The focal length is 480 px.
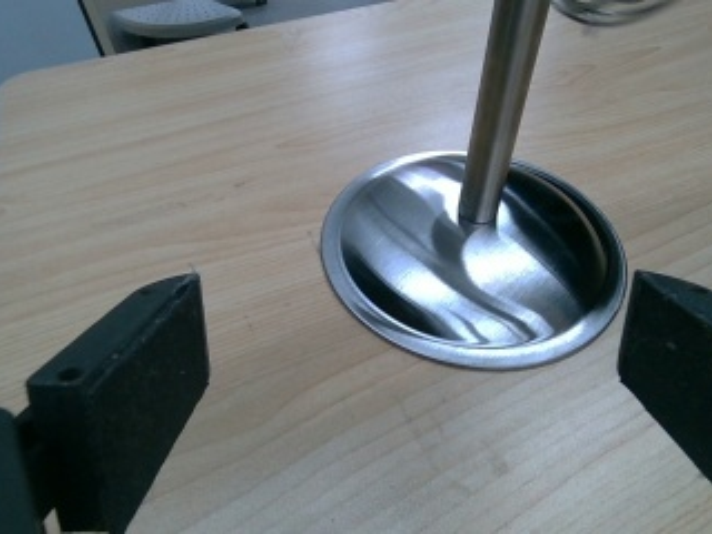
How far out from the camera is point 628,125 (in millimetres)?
312

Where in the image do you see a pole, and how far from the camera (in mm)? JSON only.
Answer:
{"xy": [501, 101], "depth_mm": 180}

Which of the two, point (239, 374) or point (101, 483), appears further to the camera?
point (239, 374)

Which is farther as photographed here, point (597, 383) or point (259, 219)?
point (259, 219)

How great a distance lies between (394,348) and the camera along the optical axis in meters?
0.20

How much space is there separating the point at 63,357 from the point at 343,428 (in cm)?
12.8

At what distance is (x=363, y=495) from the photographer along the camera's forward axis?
0.16 meters

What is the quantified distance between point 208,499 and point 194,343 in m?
0.10

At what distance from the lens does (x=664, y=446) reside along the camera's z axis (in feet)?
0.56

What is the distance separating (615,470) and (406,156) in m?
0.19

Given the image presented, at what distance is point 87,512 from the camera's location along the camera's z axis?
0.210ft

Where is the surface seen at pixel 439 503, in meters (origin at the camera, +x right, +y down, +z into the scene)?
(0.028, 0.079, 0.161)

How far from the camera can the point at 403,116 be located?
1.053 feet

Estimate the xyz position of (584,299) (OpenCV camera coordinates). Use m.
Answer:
(0.101, 0.014, 0.212)

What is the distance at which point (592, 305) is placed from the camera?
0.690 ft

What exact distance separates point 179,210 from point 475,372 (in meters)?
0.17

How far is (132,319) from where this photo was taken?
3.03 inches
